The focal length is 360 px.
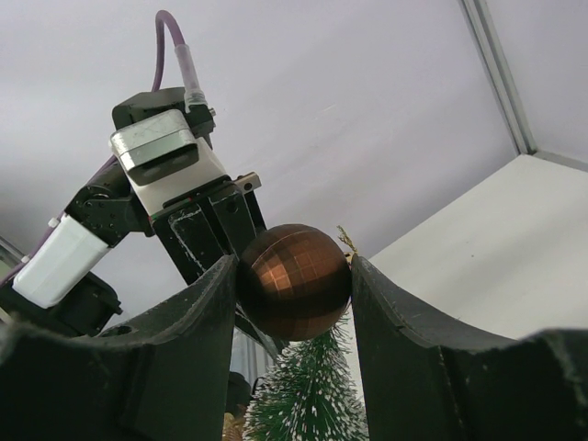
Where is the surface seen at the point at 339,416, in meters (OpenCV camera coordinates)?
(0.021, 0.097, 0.178)

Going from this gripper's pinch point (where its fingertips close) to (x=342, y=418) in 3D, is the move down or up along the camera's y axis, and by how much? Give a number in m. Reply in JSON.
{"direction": "down", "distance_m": 0.081}

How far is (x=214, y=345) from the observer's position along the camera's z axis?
0.316ft

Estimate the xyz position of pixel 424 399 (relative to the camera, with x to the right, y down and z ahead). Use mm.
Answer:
(21, 30, 60)

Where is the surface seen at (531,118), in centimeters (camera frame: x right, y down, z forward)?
(49.7, -22.3, 75.7)

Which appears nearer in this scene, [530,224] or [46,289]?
[46,289]

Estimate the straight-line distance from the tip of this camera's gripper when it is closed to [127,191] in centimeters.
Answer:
23.8

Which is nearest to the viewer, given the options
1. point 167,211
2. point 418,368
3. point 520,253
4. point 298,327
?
point 418,368

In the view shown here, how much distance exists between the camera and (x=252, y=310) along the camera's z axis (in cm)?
13.8

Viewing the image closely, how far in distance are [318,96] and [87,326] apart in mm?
560

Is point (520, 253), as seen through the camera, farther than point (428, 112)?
No

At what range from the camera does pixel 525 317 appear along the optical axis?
20.51 inches

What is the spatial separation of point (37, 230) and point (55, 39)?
0.373m

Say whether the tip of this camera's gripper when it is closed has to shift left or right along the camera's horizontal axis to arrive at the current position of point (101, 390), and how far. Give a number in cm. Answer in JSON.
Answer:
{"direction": "left", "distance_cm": 2.6}

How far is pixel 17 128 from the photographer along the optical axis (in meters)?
0.650

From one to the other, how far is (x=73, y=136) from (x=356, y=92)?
553 mm

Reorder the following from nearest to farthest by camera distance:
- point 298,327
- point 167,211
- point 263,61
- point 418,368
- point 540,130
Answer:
point 418,368, point 298,327, point 167,211, point 263,61, point 540,130

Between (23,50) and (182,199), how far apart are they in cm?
59.9

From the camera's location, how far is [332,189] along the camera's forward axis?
79.9 cm

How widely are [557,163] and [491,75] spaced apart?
0.736ft

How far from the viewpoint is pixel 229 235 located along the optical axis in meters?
0.240

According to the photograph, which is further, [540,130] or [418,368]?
[540,130]

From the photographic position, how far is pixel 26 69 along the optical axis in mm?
616

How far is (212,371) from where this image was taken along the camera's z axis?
0.094 metres

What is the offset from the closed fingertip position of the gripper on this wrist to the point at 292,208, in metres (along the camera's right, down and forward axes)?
(-0.011, -0.050, 0.652)

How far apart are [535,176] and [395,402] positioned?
0.813 m

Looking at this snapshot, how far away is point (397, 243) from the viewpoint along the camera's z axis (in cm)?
83.0
